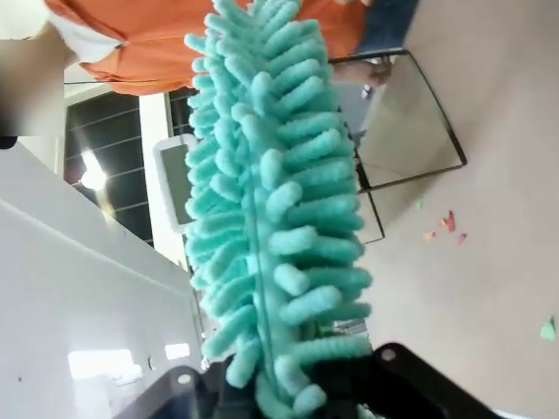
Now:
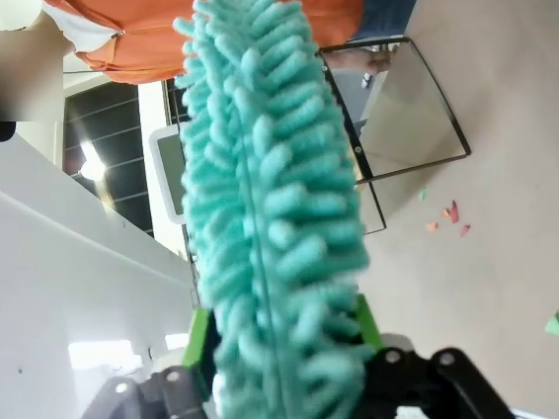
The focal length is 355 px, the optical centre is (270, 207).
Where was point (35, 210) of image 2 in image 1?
[36, 219]
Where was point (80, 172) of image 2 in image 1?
[81, 181]
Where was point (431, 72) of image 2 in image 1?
[428, 84]
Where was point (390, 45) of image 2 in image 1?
[391, 58]
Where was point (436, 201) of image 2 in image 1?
[433, 210]
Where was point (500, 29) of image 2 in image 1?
[494, 42]
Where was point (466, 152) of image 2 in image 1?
[462, 162]
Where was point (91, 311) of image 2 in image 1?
[91, 320]
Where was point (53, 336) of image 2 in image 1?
[53, 344]
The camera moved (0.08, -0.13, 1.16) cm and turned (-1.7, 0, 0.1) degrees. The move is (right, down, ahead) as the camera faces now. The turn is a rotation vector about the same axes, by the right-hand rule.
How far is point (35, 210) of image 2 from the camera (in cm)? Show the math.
In image 1: (36, 219)
Lens distortion: too large to triangulate
Depth by eye ≈ 206.5 cm
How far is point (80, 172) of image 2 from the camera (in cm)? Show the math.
In image 1: (81, 181)
Lens distortion: too large to triangulate
Depth by eye ≈ 447.9 cm
